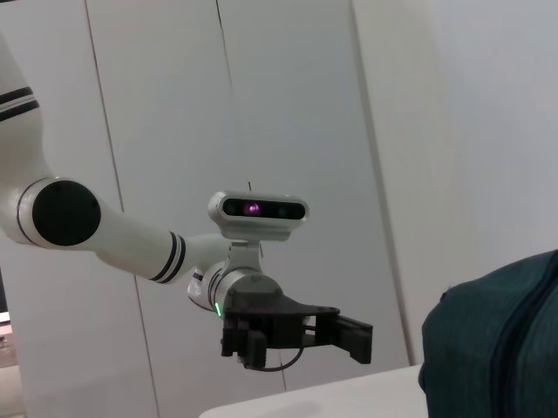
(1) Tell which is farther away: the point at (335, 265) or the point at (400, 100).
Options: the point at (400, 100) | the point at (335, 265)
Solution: the point at (335, 265)
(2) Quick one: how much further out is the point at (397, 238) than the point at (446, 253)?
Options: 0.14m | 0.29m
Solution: 0.29m
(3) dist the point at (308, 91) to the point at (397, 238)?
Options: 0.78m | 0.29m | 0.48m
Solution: 0.48m
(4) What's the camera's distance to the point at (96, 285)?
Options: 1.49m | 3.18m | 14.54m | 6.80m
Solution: 1.49m
